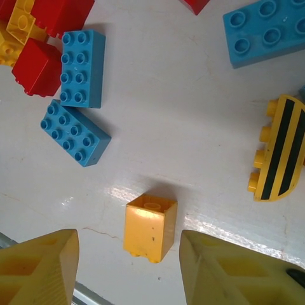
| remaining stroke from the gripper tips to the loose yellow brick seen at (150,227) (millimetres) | 70 |
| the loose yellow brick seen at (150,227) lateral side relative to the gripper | right |
